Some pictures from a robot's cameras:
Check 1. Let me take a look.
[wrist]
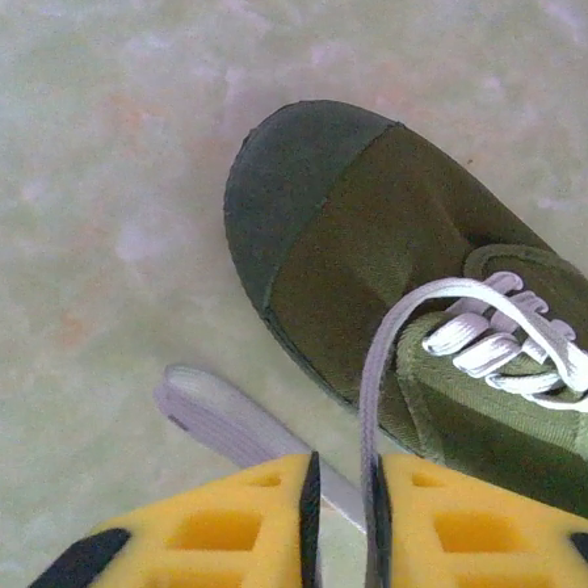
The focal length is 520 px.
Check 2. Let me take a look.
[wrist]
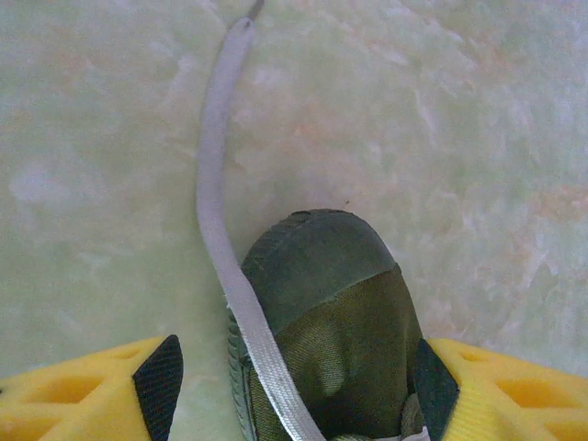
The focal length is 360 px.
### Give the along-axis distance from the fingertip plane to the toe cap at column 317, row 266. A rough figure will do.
0.06m

